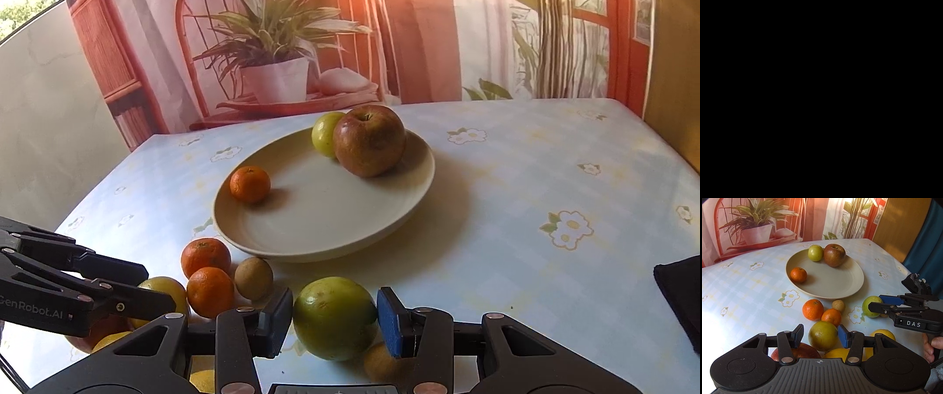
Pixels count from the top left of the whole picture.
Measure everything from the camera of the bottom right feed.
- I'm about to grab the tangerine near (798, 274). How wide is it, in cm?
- 3.9 cm
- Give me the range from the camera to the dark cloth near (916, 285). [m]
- 0.302 m
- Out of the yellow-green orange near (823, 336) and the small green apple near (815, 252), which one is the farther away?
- the small green apple
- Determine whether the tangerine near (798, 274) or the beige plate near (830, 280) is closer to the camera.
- the tangerine
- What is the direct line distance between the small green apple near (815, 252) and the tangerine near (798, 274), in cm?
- 9.5 cm
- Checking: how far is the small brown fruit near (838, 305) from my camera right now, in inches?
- 8.2 in
